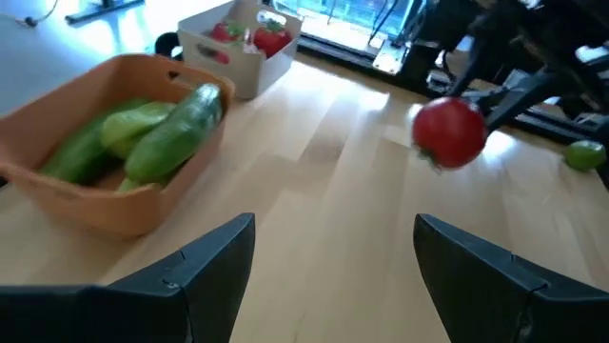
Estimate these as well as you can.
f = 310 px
### relative to the orange basket at (126,214), is the tomato at (449,128) left or right in the picture?
right

### Straight-line check: does the cucumber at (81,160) lie more than 50 cm from the fingertips? (yes/no)
no

### In screen terms, is the orange basket at (126,214) up or down from the tomato at (449,128)?
down

